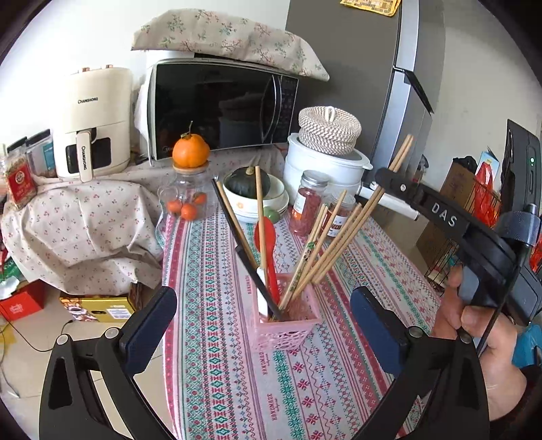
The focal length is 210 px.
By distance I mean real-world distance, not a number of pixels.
[request] How far off is the spot at (161, 249) from the spot at (373, 159)? Round it. Reply in plain English.
[reply] About 78 cm, straight-line.
[request] depth of the spot at (141, 223)
Round it. Reply in plain English.
[reply] Around 49 cm.
[request] From this vantage point, how far off is the spot at (210, 191)? Round it. Reply in plain English.
[reply] It's about 53 cm away.
[request] Please tell me the depth of the spot at (391, 294) as seen from the camera. Round it. Reply in plain English.
[reply] The camera is 38 cm from the spot at (391, 294).
[request] What is the depth value of the spot at (211, 144)? Round it. Reply in plain English.
[reply] Roughly 53 cm from the viewpoint.
[request] How far away does the spot at (373, 159) sit from the point where this was shot? Round it. Reply in plain English.
[reply] The spot at (373, 159) sits about 65 cm away.
